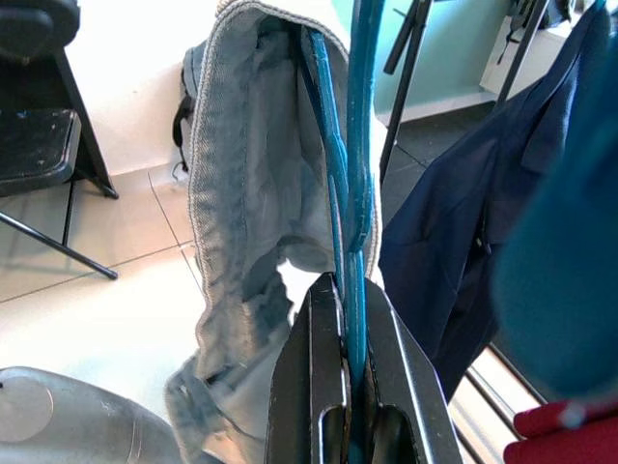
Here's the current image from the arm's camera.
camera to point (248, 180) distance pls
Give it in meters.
about 0.14 m
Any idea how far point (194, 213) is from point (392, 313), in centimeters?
about 8 cm
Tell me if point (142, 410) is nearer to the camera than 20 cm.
no
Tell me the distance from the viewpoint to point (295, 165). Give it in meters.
about 0.16 m
